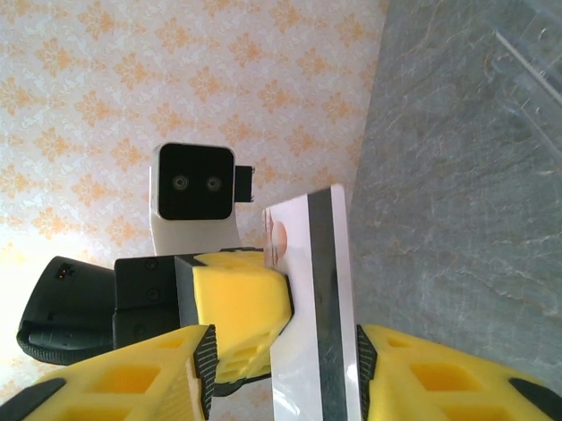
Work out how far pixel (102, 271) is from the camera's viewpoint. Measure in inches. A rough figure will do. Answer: 9
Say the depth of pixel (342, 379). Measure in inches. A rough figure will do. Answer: 4
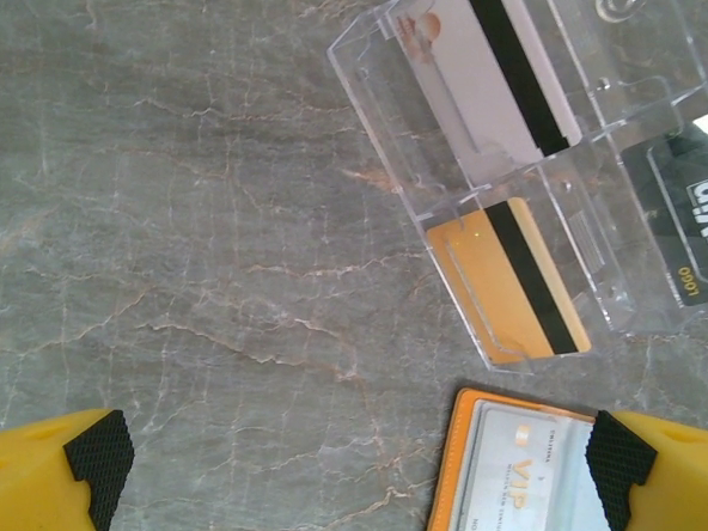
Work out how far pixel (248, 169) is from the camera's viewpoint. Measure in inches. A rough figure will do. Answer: 9
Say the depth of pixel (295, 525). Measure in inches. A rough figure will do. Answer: 9
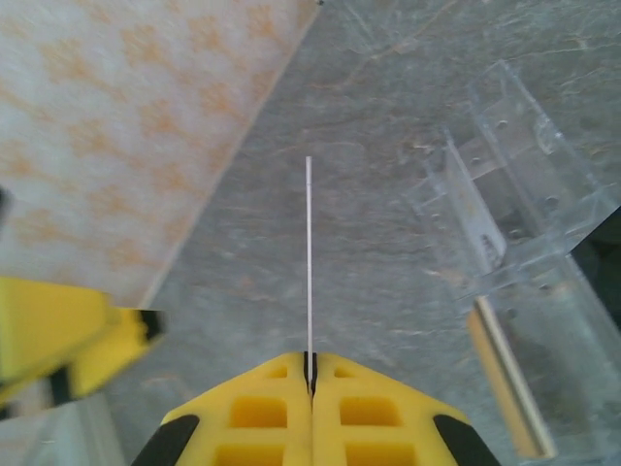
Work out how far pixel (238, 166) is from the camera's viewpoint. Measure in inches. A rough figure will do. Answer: 21
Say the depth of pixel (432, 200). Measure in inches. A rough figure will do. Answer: 13
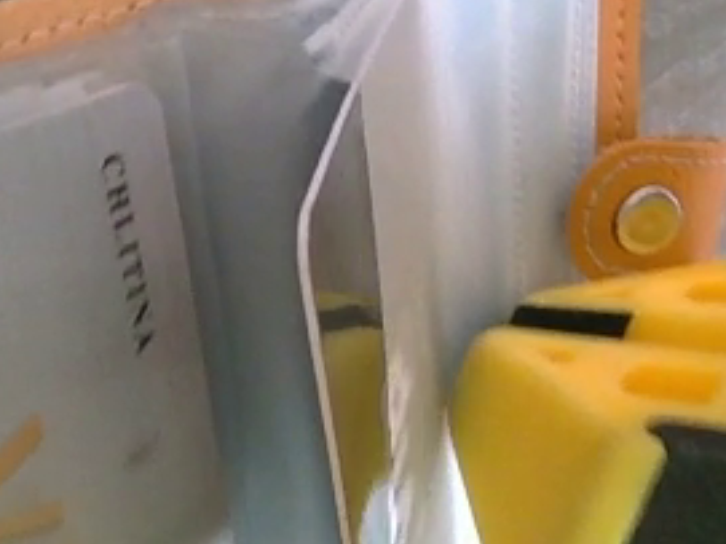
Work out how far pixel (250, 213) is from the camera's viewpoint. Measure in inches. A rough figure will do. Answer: 4
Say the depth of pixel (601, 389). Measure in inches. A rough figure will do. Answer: 4
